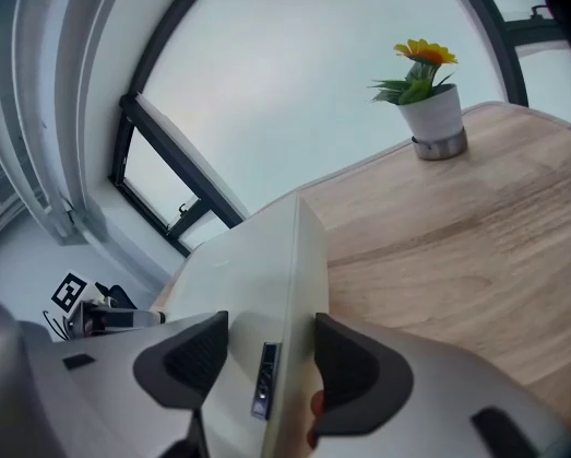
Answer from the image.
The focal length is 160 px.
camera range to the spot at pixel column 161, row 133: 75.9 cm.
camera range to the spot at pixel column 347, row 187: 33.9 cm.
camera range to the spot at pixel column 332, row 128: 65.7 cm.
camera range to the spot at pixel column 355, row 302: 15.6 cm.
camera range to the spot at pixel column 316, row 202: 37.5 cm.
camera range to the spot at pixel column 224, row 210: 100.8 cm.
